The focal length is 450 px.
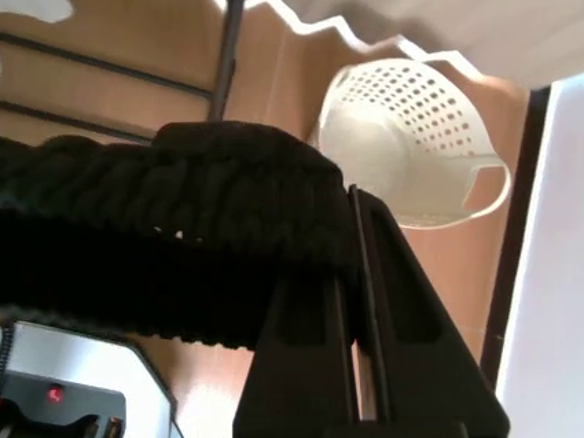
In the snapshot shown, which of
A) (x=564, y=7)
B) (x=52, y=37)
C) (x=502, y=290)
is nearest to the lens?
(x=564, y=7)

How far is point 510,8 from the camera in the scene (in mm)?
1005

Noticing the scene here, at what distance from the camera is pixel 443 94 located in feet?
3.48

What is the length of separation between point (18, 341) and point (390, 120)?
1.04 metres

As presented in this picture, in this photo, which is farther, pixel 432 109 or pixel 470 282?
pixel 470 282

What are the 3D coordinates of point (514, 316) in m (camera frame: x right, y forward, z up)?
(0.664, 1.299, -0.289)

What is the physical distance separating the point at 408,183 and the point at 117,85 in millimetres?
810

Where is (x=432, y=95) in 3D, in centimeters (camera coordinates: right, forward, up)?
(34.6, 108.6, 30.3)

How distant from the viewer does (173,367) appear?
1163mm

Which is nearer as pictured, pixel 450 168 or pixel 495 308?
pixel 450 168

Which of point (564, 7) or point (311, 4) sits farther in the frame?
point (311, 4)

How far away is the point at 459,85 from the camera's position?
1.37 metres

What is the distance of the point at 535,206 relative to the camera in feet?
4.30

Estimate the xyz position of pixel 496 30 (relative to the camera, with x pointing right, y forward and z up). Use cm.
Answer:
(51.9, 110.9, 47.5)

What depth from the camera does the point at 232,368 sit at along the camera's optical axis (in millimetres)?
1201

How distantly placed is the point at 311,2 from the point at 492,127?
0.69 meters

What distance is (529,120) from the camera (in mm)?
1398

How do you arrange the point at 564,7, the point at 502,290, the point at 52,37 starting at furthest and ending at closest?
the point at 502,290 > the point at 52,37 > the point at 564,7

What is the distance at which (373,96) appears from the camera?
1.20 m

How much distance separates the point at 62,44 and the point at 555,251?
4.602 ft

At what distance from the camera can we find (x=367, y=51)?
131.7cm

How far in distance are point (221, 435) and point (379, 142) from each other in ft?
2.99

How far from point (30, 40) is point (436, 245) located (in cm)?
122.0
